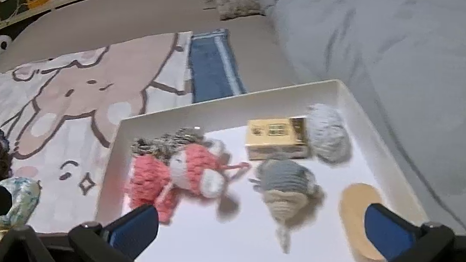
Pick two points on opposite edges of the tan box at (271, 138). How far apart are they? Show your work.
Actual size ≈ 7.4 cm
Edge pixels: (246, 140), (306, 137)
Size in pixels = √((306 − 246)² + (140 − 137)²) = 60 px
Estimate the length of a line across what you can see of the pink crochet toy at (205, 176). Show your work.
Actual size ≈ 14.9 cm
Edge pixels: (129, 196), (249, 166)
Size in pixels = √((249 − 129)² + (196 − 166)²) = 124 px
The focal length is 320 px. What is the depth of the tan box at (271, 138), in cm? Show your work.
Depth = focal length × actual size ÷ size in pixels = 320 × 7.4 ÷ 60 = 39.5 cm
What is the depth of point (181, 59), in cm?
59.4
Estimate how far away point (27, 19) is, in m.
1.06
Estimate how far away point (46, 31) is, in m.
0.87
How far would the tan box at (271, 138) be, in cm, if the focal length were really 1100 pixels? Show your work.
Depth = focal length × actual size ÷ size in pixels = 1100 × 7.4 ÷ 60 = 135.7 cm
